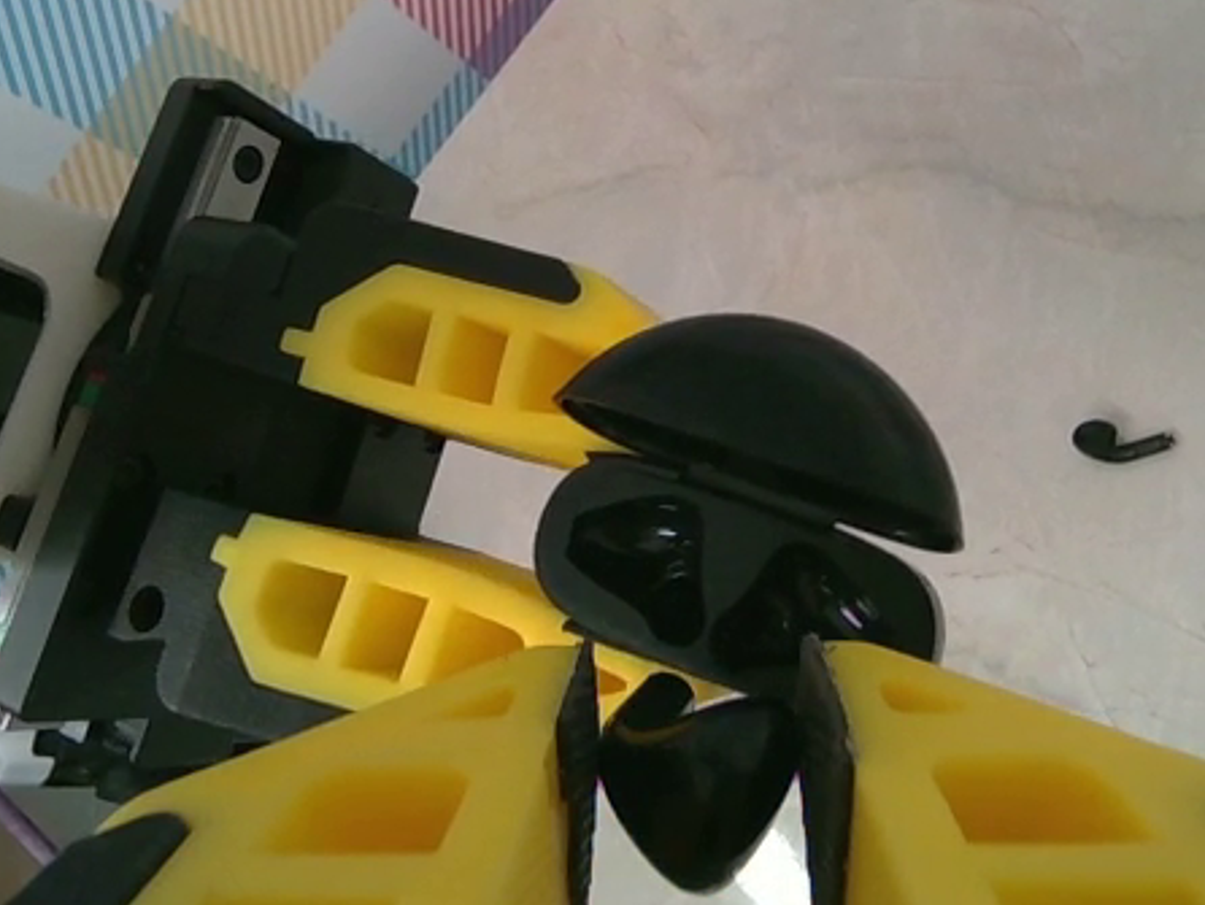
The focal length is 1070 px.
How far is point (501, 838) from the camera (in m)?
0.060
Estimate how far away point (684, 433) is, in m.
0.109
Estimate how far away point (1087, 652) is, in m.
0.354
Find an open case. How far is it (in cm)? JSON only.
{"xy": [760, 457], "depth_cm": 10.6}
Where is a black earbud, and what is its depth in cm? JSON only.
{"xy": [701, 782], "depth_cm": 8.8}
